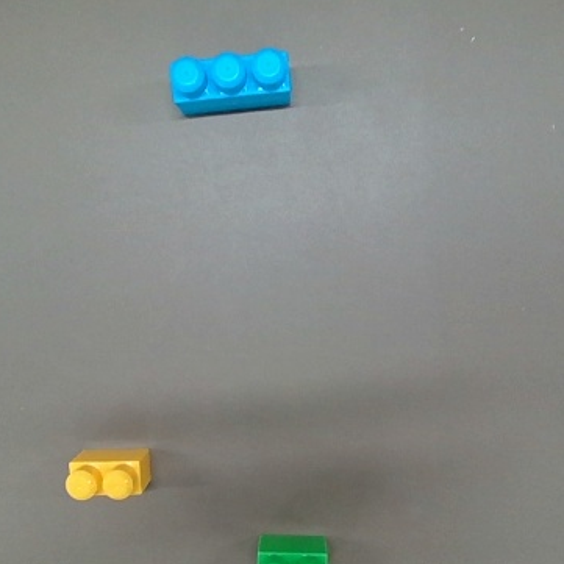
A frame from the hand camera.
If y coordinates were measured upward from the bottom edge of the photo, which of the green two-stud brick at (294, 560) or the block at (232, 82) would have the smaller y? the green two-stud brick
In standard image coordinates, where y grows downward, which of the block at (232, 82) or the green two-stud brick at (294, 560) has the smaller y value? the block
